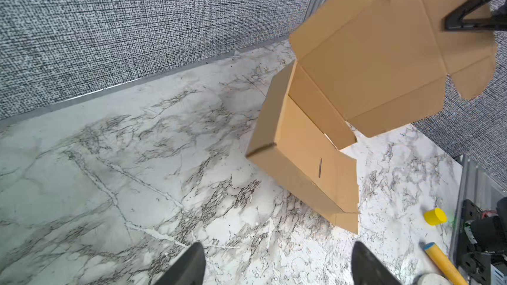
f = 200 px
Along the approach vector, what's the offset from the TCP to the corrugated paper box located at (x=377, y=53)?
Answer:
22.2 cm
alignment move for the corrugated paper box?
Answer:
right: 13.8 cm and up: 6.6 cm
